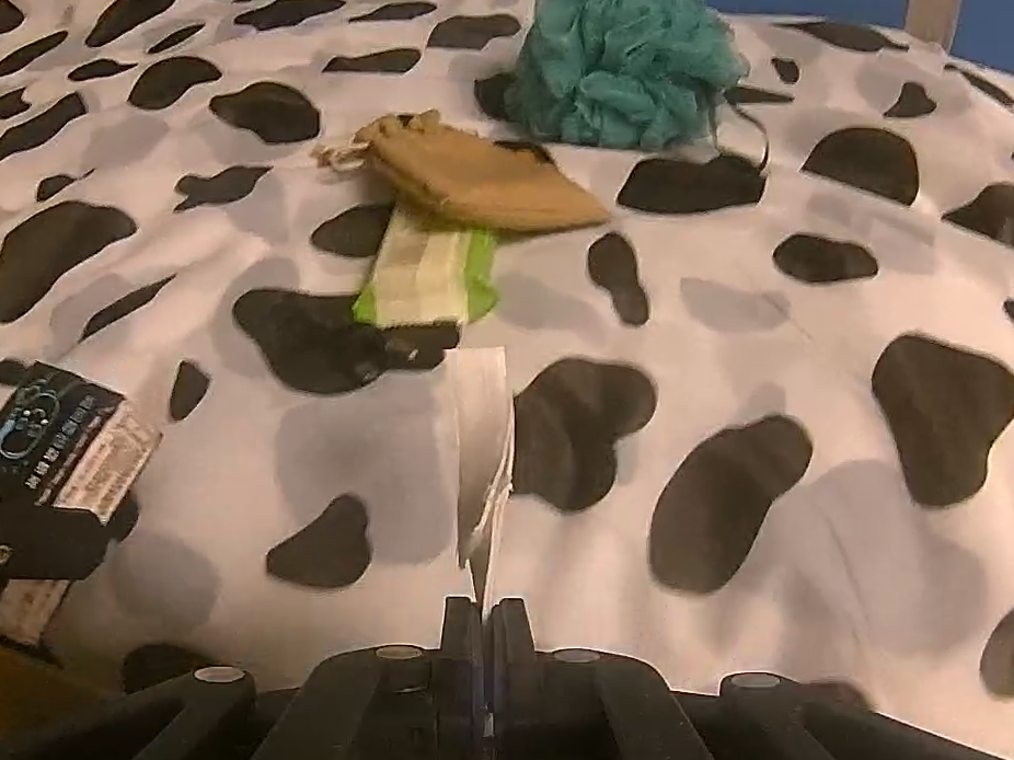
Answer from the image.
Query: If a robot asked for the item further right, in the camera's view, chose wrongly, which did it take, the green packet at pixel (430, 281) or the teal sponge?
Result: the green packet
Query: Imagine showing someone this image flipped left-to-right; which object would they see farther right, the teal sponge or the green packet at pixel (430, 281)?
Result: the green packet
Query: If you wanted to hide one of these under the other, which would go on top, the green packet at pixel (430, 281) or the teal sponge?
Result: the teal sponge
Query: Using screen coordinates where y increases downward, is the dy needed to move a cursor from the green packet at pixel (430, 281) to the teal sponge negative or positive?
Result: negative
